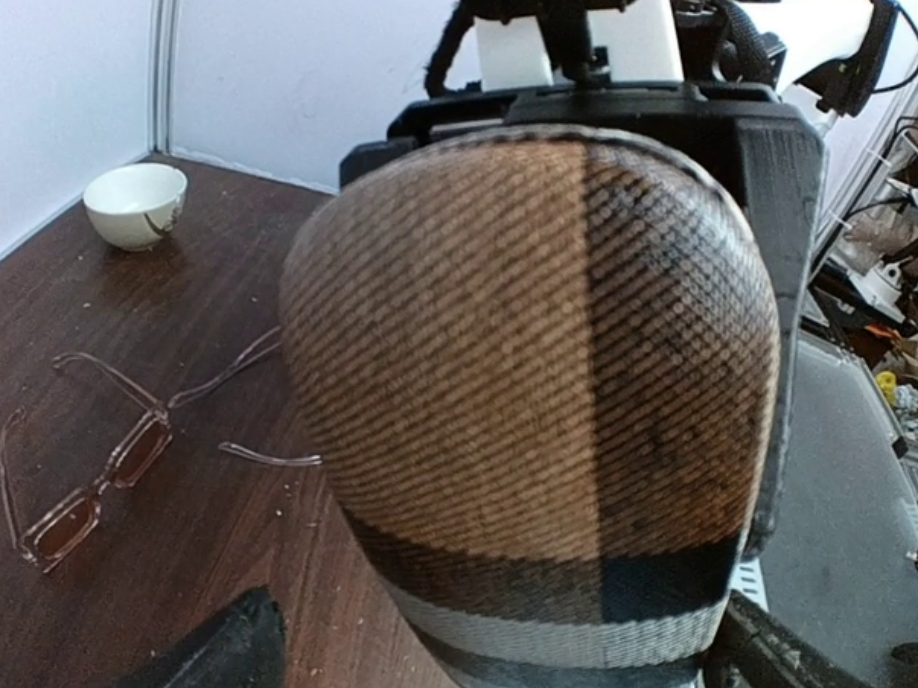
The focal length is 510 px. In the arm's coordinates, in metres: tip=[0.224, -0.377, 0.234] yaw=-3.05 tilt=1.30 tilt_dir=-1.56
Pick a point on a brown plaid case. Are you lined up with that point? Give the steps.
Brown plaid case: pixel (529, 314)
Where the gripper would land if lowered straight down: (492, 626)
Error right in the picture ≈ -0.016 m (measured in the arm's xy plane; from this camera angle, the point appears right of the landing spot)
Error up in the picture ≈ 0.002 m
Picture right, in the arm's axes = (cos(yaw), sin(yaw)) = (cos(-3.05), sin(-3.05)) = (-0.996, -0.091)
Picture up, in the arm's axes = (-sin(yaw), cos(yaw)) = (0.091, -0.996)
Move = error right × picture right + error up × picture up = -0.016 × (-0.996, -0.091) + 0.002 × (0.091, -0.996) = (0.016, -0.001) m
Target = tip + move = (0.224, -0.377) + (0.016, -0.001) = (0.240, -0.378) m
Length of the move = √(0.016² + (-0.001)²) = 0.016 m
Lined up (within 0.02 m)? 0.016 < 0.02, so yes
